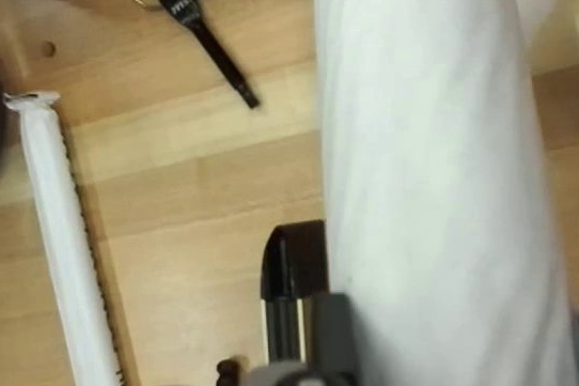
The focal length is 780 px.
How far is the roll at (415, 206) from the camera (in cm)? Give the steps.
Actual size ≈ 4.6 cm
Edge pixels: (325, 213), (550, 196)
Apparent size = √((550 - 325)² + (213 - 196)²) = 226 px
Distance = focal length × actual size / apparent size = 780 × 4.6 / 226 = 15.9 cm
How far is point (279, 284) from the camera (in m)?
0.27
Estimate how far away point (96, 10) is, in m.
0.34
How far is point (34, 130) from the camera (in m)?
0.34
